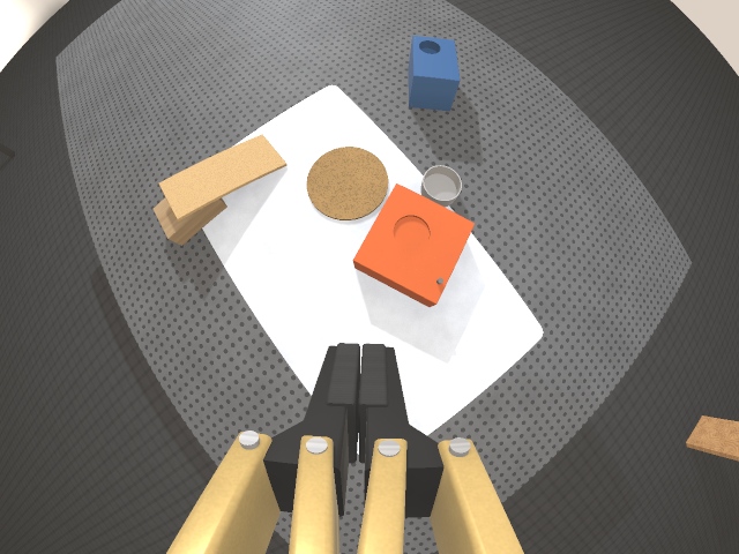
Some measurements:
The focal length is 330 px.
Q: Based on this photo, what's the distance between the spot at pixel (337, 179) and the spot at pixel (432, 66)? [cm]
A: 19.7
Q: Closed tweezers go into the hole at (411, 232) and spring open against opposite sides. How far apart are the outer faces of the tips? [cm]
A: 4.0
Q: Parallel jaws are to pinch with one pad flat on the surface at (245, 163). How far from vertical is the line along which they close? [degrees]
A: 21
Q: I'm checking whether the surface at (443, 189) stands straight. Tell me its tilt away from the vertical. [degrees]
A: 90
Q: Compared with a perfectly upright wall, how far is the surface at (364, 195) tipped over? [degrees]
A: 90
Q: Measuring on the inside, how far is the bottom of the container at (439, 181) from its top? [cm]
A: 1.9
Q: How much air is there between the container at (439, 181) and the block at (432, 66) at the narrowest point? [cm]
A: 10.9
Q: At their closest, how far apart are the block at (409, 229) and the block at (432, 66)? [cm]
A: 14.8
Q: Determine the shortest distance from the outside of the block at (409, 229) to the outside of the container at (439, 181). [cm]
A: 1.3
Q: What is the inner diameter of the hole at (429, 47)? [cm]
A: 3.0
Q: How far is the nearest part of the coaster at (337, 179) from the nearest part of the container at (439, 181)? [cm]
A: 4.1
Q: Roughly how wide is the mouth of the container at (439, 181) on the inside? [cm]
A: 4.5
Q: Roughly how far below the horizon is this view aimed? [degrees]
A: 80
